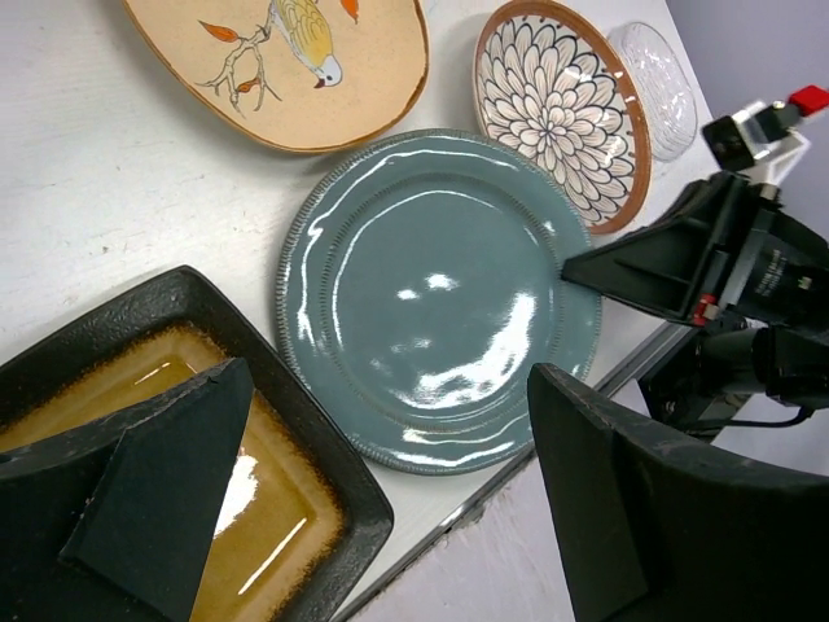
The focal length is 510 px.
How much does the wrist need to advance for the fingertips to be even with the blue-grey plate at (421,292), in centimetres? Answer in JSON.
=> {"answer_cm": 15.4}
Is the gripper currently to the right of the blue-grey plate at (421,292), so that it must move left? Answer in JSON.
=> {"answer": false}
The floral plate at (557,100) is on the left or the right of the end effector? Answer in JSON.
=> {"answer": "right"}
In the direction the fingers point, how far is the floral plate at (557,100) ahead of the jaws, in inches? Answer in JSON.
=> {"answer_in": 14.1}
